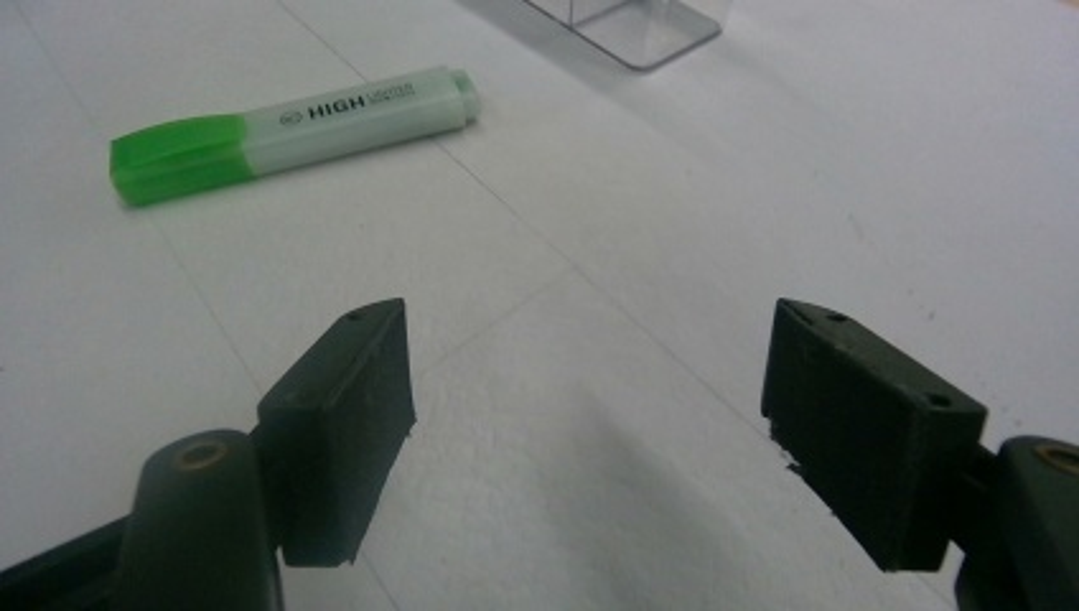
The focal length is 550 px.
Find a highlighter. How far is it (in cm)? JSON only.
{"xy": [189, 156], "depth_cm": 17.6}
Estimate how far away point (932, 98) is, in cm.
23.0
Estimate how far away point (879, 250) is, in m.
0.18
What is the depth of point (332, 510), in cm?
6.9
